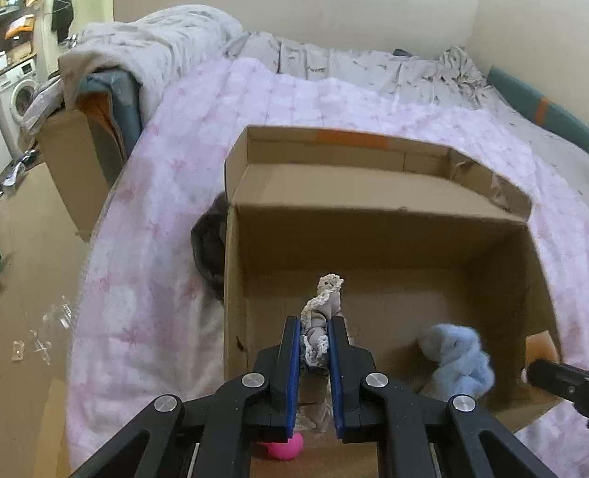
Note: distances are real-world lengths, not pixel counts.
Question: For the log: distance between pixel [489, 242] and pixel [414, 318]? A rough figure will do. Don't use digits.
Answer: Twelve centimetres

Question: Distance of pixel [190, 162] from the lens? A rough figure will do. Don't use digits.
Answer: Forty-one centimetres

Question: Please report the distance between the lens and pixel [298, 166]. A rough figure will do. Don't use digits.
Answer: Thirty-three centimetres

Question: Give an estimate of the distance between pixel [338, 25] and pixel [190, 162]. A rough figure will do. Don't use digits.
Answer: One hundred thirty-seven centimetres

Question: Am I right that pixel [338, 25] is closer to the camera than pixel [489, 242], or not? Reply YES or NO.
Answer: NO

Question: Is pixel [80, 186] nearer to the point the photo was taken from than pixel [414, 318]? Reply YES or NO.
Answer: NO

Question: what is distance of pixel [148, 55] to the camera
A rough figure will do. Don't use digits.
Answer: Thirty-eight centimetres

